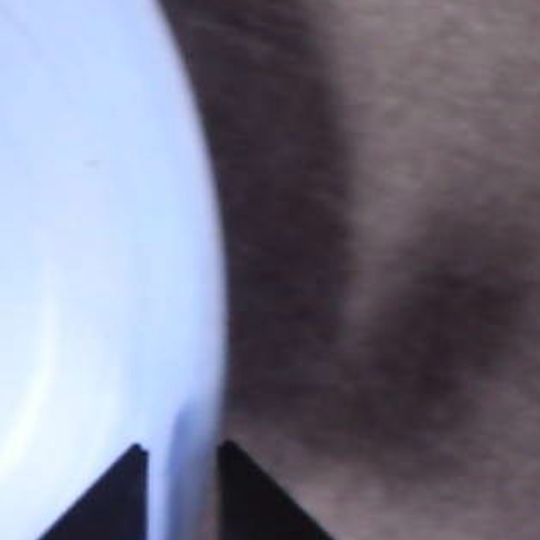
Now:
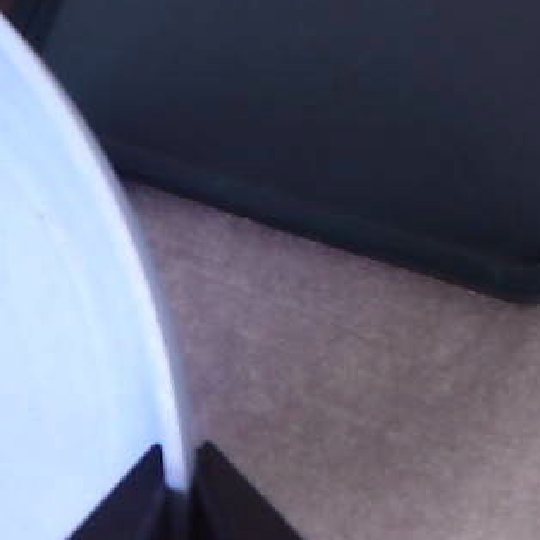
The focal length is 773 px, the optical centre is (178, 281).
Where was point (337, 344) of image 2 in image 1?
out of view
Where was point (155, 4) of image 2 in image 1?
out of view
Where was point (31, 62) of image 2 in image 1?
moved
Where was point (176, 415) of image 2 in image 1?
moved
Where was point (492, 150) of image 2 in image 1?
out of view
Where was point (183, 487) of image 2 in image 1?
on the gripper
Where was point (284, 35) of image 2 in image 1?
out of view
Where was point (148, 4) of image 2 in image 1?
out of view
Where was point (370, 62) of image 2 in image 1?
out of view
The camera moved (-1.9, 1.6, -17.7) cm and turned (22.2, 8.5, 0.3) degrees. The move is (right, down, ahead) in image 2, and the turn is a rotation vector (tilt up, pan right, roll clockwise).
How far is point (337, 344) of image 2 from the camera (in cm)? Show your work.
In image 1: out of view, so can't triangulate
Depth ≈ 29.0 cm
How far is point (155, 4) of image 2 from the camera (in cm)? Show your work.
In image 1: out of view, so can't triangulate
Depth ≈ 34.7 cm
